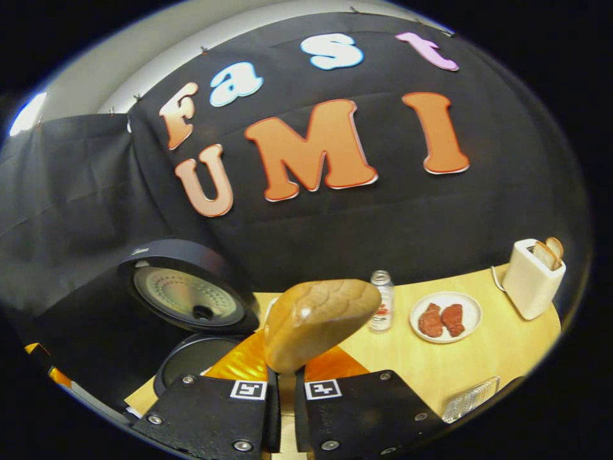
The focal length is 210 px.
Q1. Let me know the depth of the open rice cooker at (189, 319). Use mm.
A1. 302 mm, roughly.

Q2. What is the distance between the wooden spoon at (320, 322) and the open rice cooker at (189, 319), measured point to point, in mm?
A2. It comes to 354 mm.

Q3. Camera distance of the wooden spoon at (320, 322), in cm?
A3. Roughly 7.0 cm from the viewpoint.

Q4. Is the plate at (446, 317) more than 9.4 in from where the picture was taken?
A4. yes

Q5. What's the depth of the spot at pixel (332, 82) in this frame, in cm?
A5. It's 45.7 cm away.

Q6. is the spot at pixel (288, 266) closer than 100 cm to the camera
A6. yes

